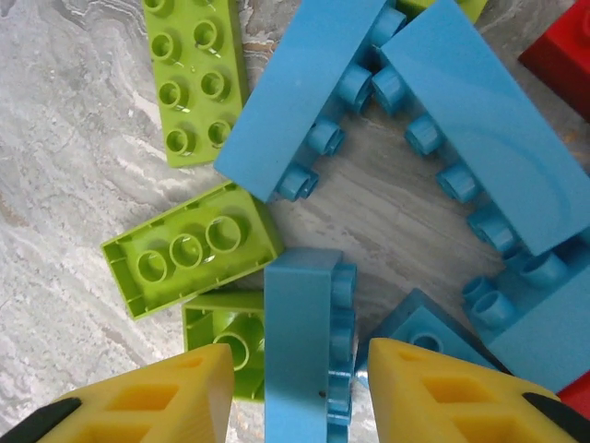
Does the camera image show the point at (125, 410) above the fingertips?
No
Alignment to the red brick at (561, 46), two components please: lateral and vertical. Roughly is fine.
Right by 7 cm / up by 7 cm
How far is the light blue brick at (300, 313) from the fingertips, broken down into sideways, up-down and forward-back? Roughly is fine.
Right by 0 cm / up by 1 cm / forward by 1 cm
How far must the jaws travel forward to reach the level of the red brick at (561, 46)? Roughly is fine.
3 cm
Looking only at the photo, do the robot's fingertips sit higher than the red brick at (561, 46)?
No
